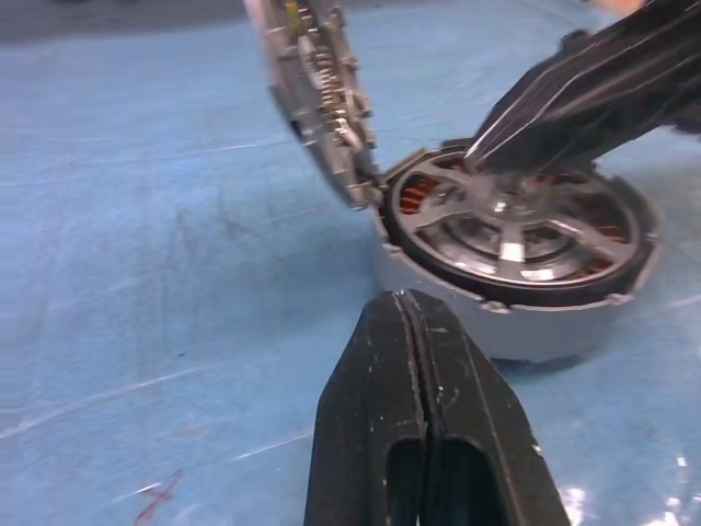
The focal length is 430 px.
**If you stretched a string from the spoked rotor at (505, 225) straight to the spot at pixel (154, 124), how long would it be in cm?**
23.0

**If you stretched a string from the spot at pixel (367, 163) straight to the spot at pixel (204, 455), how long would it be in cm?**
10.4

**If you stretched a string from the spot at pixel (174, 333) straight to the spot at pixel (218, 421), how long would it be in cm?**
3.9

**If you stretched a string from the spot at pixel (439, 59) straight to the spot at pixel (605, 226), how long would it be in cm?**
24.9

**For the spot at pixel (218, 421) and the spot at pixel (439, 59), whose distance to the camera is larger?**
spot at pixel (439, 59)

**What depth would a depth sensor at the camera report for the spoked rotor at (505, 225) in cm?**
13.6

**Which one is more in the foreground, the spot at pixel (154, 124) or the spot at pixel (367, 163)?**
spot at pixel (367, 163)

